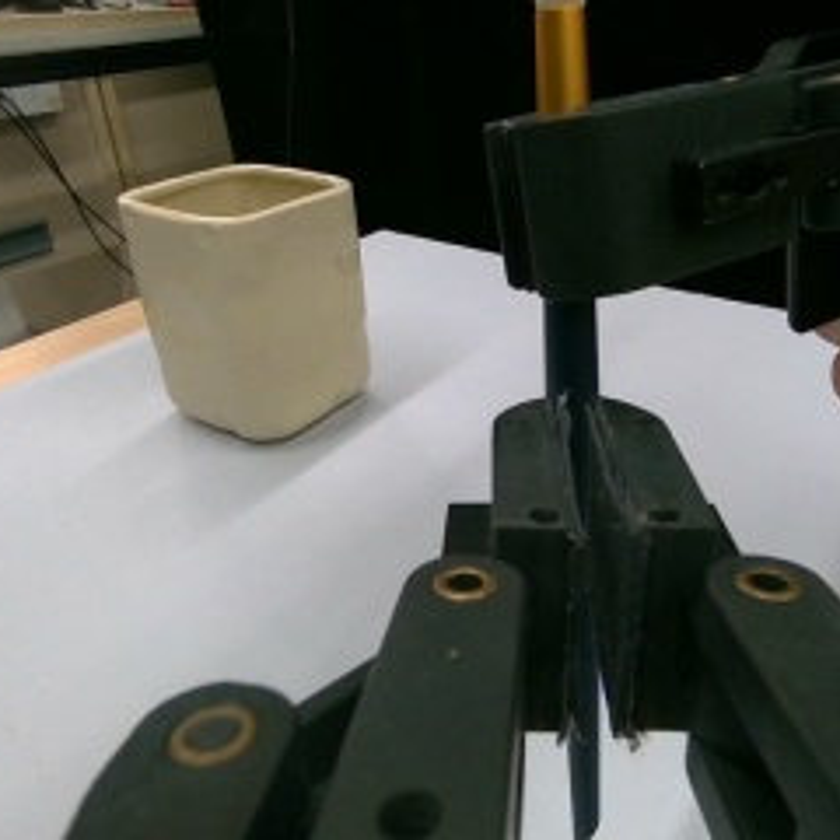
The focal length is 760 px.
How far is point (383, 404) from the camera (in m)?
0.39
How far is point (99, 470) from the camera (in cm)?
34.0
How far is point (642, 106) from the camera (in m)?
0.10
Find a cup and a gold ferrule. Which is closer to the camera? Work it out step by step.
Cup: at (243, 232), depth: about 29.6 cm
Gold ferrule: at (561, 89), depth: about 11.6 cm
Compare the depths: 11.6 < 29.6
Closer: gold ferrule
